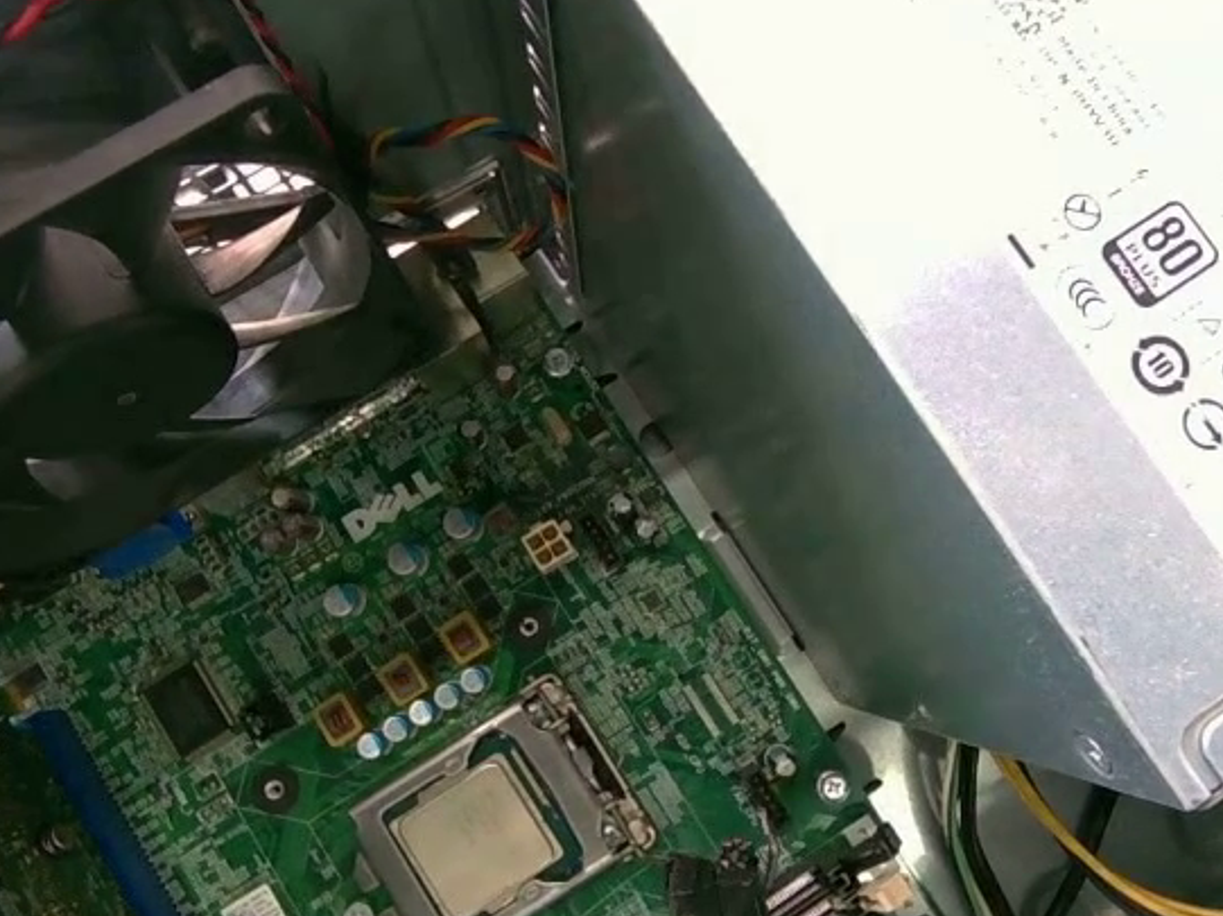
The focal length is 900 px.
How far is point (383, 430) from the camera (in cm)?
23.7
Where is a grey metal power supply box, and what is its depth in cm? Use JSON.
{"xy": [968, 263], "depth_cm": 10.0}
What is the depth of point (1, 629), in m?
0.225
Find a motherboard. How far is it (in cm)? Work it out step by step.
Location: (396, 736)
Edges: (127, 898), (714, 563)
Size in pixels = sqrt((714 - 127)^2 + (898 - 563)^2) = 676 px
Physical size ≈ 16.4 cm
Depth = focal length * physical size / size in pixels = 900 * 16.4 / 676 = 21.8 cm
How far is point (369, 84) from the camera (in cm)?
15.5
